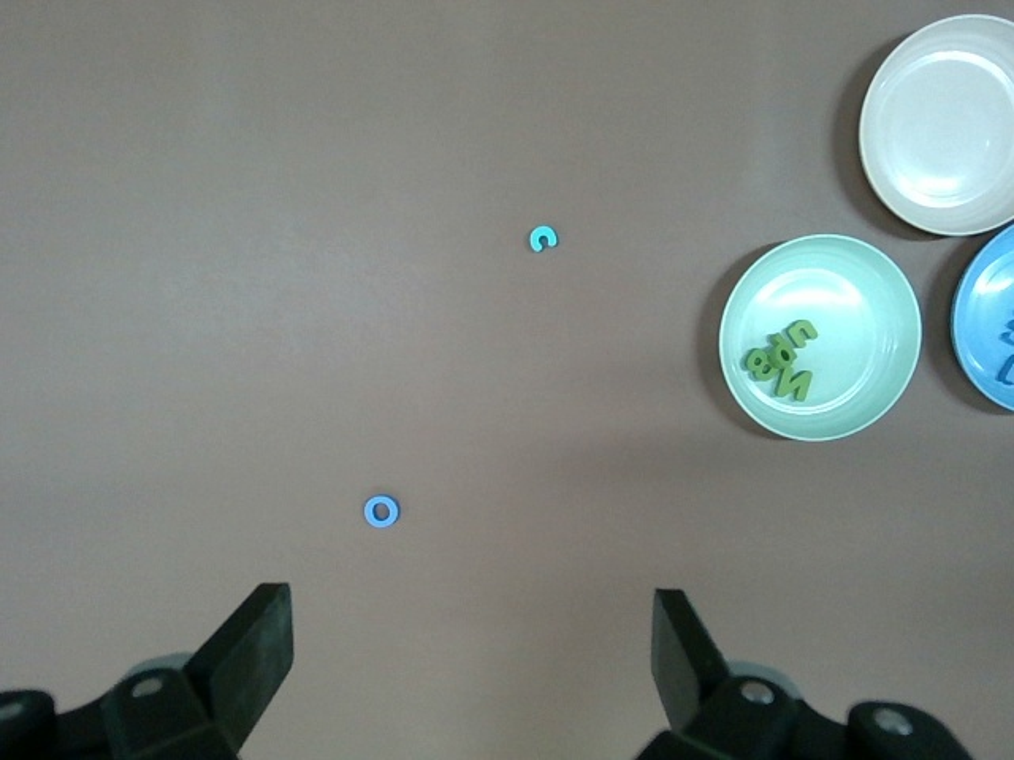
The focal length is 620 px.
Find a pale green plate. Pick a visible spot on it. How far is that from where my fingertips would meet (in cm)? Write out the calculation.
Where the fingertips would meet: at (473, 618), depth ≈ 16.4 cm
Pale green plate: at (832, 281), depth ≈ 60.0 cm
Ahead = object depth - fingertip depth = 60.0 - 16.4 = 43.6 cm
Right of the fingertips ≈ 32.6 cm
Down from the fingertips ≈ -16.6 cm
Total distance = √(ahead² + right² + down²) = √(43.6² + 32.6² + (-16.6)²) = 56.9 cm
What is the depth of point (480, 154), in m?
0.579
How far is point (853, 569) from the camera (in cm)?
63.9
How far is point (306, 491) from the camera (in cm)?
60.9
